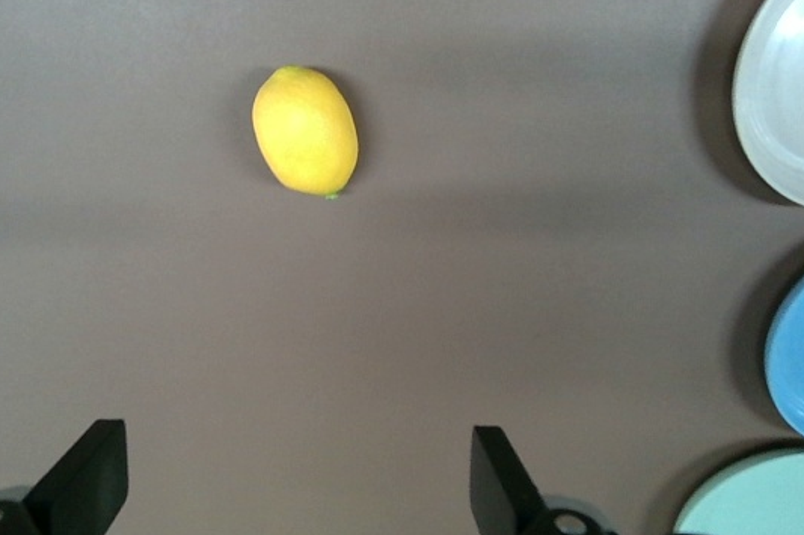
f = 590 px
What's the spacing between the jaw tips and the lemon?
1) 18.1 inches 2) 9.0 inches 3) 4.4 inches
2) 9.0 inches
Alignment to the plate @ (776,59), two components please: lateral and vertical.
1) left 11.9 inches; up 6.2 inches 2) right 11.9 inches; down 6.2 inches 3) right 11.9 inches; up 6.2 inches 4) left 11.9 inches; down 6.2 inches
3) right 11.9 inches; up 6.2 inches
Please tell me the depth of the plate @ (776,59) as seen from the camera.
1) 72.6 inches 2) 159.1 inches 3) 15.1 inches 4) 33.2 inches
3) 15.1 inches
